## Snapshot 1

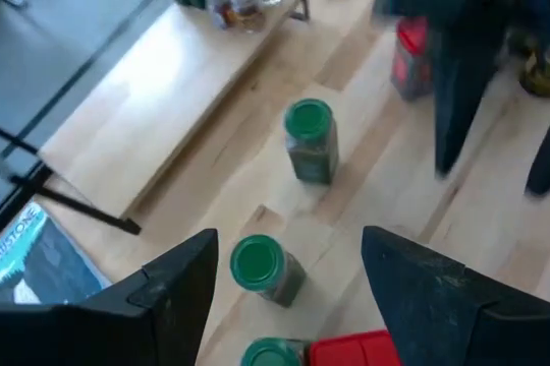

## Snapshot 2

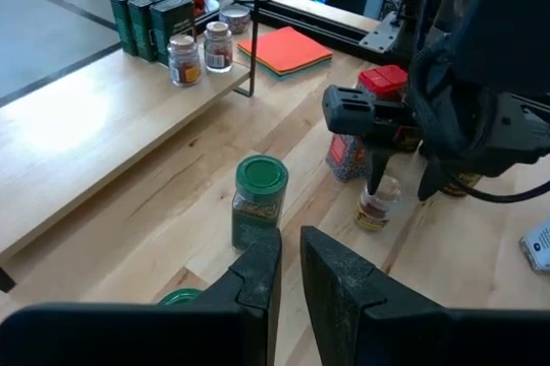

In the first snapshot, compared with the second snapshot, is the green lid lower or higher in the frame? Lower.
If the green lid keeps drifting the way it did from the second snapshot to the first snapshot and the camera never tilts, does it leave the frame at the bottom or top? Bottom.
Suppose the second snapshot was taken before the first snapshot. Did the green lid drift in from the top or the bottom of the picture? The top.
